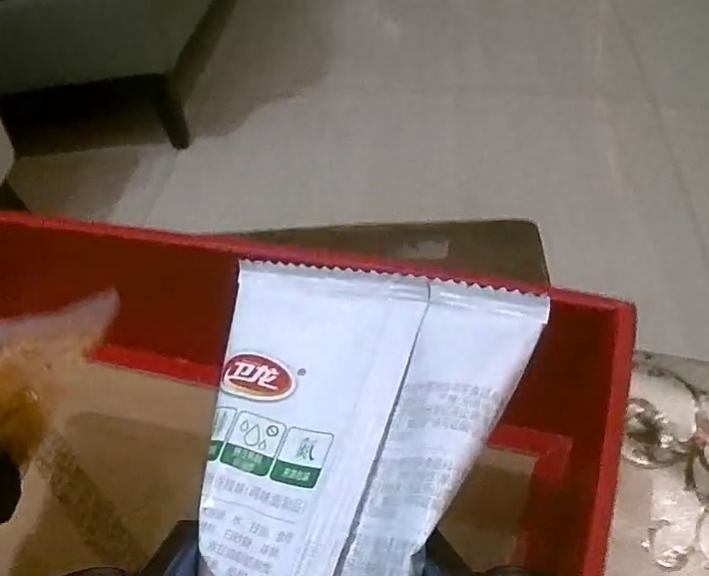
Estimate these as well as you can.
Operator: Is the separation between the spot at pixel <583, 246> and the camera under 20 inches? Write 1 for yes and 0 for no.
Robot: 0
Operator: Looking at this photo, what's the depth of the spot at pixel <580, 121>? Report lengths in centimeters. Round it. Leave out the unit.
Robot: 86
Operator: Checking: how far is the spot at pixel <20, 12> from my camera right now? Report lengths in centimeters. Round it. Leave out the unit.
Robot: 70
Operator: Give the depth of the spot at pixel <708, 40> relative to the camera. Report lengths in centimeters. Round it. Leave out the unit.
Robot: 100
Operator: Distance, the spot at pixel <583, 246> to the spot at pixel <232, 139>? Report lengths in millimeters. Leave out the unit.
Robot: 435
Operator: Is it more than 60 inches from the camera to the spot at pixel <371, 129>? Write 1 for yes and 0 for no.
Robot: 0
